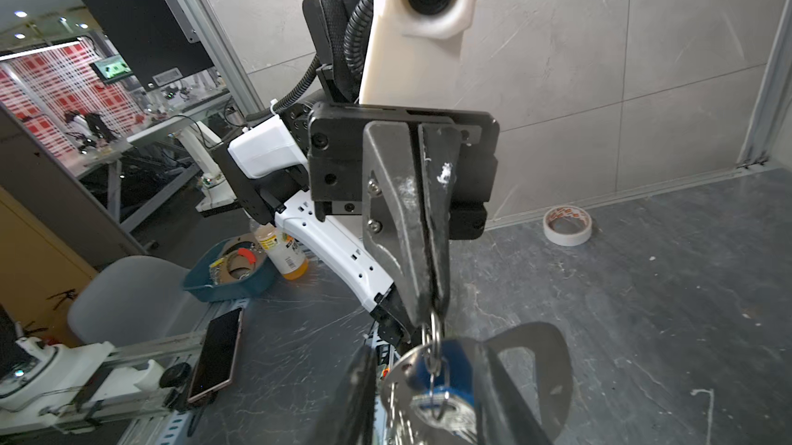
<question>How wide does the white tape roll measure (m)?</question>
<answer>0.092 metres</answer>
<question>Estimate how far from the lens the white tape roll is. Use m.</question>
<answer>0.663 metres</answer>
